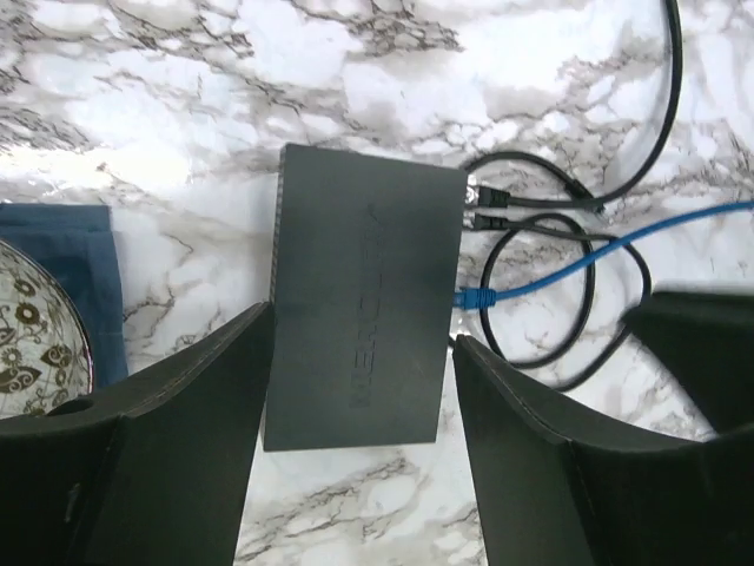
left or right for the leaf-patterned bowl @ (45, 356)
left
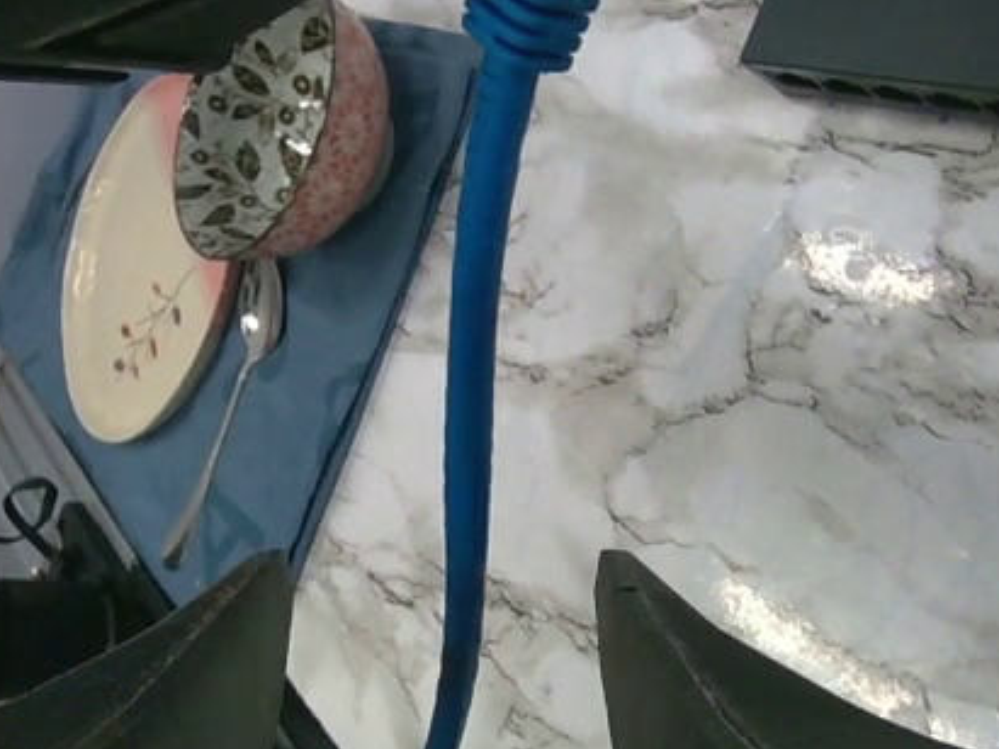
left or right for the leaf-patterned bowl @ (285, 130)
left
